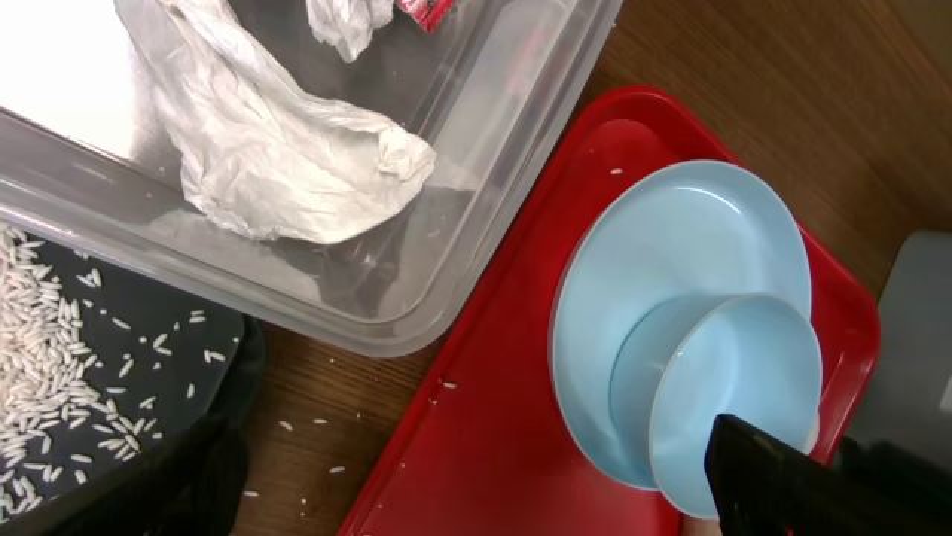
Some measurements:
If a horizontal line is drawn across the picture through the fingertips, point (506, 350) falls above it.
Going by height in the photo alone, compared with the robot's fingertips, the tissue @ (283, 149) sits higher.
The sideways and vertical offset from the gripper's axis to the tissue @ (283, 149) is 70 millimetres to the left and 34 millimetres up.
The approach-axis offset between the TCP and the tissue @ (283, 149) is 106 millimetres.
